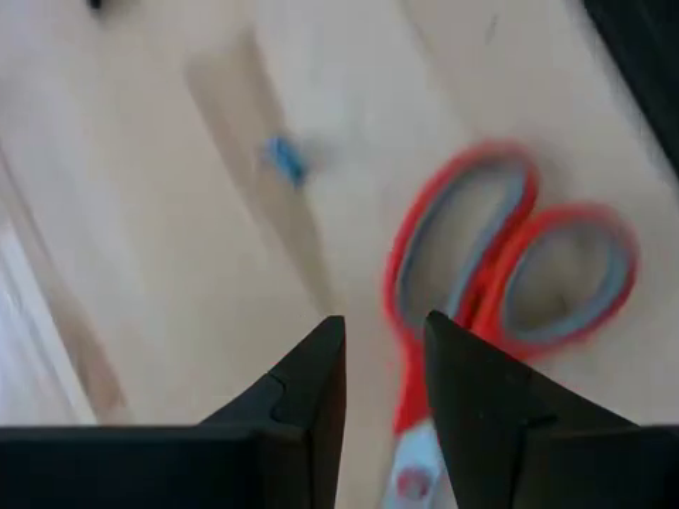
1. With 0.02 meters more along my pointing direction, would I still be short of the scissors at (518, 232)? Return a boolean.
true
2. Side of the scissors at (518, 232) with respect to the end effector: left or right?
Should be right.
